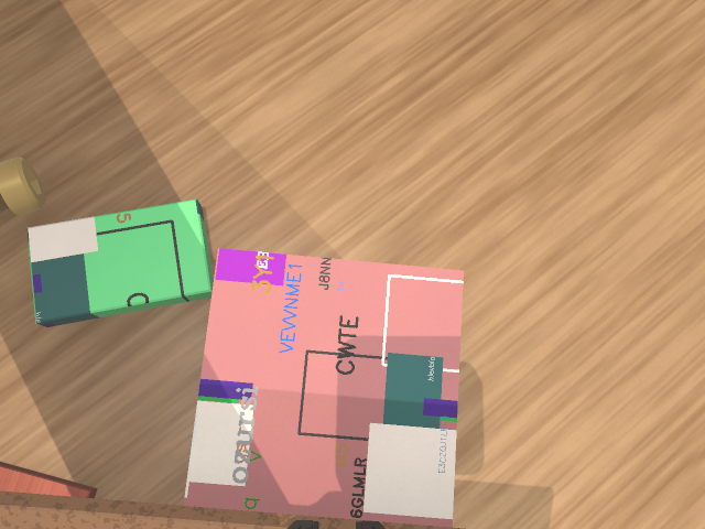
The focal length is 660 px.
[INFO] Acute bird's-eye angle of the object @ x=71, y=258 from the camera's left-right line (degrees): 11
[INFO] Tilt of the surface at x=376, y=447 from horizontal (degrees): 0
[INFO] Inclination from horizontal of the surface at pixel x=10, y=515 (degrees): 38
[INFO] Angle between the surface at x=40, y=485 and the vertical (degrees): 90
